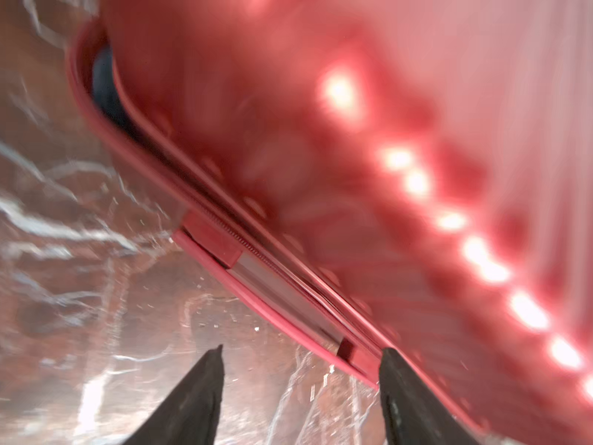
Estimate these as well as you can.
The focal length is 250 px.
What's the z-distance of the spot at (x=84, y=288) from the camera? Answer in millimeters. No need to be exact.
Roughly 209 mm

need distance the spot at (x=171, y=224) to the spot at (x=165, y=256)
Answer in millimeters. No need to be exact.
Roughly 29 mm

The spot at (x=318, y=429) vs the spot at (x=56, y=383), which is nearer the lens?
The spot at (x=56, y=383)

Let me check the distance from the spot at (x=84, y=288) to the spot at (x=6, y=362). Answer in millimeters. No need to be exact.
Roughly 60 mm

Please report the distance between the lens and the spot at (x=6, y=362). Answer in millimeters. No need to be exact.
Roughly 182 mm

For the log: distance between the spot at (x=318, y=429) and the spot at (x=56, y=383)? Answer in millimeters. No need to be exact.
Roughly 260 mm

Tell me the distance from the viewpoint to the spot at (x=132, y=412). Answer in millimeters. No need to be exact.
Roughly 214 mm

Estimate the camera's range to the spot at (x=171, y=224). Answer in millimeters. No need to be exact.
Roughly 246 mm

